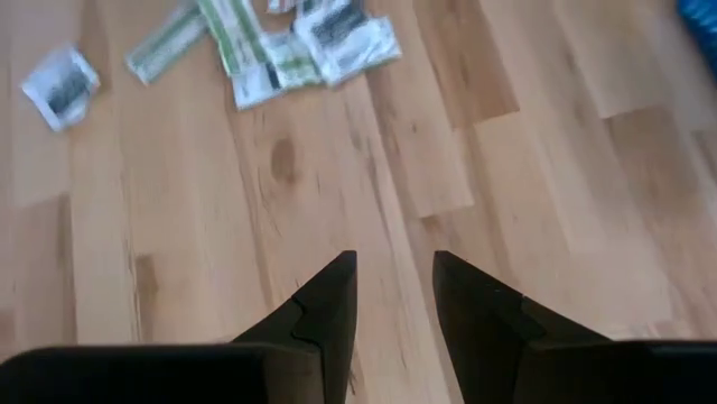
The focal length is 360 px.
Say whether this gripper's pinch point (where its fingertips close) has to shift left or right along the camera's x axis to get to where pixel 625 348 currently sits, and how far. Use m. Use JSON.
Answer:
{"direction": "right", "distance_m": 0.017}

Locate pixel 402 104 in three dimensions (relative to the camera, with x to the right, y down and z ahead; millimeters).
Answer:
(24, -63, 235)

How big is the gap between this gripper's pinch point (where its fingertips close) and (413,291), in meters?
0.109

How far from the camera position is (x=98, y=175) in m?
0.252

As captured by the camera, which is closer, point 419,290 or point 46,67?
point 419,290

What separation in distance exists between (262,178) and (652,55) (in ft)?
0.842

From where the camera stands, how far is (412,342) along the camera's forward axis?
20.6 centimetres

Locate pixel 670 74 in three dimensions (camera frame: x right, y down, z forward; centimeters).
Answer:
(18.6, -7.7, 21.7)

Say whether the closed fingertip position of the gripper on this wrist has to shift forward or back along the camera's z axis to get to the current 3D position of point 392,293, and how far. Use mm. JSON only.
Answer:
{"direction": "forward", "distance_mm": 104}

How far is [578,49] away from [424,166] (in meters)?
0.124

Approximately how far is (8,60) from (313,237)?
28.8 centimetres

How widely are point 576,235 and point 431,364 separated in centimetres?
11.1

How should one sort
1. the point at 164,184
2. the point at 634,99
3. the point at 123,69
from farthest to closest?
the point at 123,69, the point at 164,184, the point at 634,99

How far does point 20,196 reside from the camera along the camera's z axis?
257 mm

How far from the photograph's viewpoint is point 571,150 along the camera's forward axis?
21.6cm

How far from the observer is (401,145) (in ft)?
0.754

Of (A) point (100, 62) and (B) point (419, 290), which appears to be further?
(A) point (100, 62)

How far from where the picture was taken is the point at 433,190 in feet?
0.728

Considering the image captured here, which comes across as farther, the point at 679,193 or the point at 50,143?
the point at 50,143

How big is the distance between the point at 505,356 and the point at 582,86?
0.715ft

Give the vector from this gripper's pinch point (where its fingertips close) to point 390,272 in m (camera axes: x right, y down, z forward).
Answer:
(0.004, 0.023, 0.106)

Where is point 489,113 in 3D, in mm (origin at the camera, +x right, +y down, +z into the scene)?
(78, -55, 227)

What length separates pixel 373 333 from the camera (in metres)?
0.210

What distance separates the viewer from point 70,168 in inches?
10.08

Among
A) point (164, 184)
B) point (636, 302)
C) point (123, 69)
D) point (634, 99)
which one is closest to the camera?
point (636, 302)

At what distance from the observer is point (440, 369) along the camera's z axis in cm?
20.1

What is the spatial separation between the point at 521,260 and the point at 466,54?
0.136m
